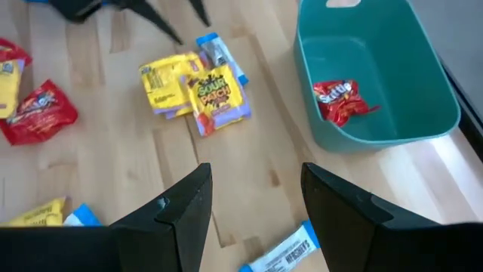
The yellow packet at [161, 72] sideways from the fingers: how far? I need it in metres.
left 0.110 metres

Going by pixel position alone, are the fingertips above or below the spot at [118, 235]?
above

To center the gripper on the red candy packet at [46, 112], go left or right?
left

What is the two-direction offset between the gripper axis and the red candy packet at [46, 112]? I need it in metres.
left 0.240 metres, down 0.020 metres

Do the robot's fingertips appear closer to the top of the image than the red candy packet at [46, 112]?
no

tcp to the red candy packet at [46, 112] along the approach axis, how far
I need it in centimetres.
18.1 centimetres

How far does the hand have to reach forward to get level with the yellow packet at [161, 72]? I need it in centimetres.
22.0 centimetres

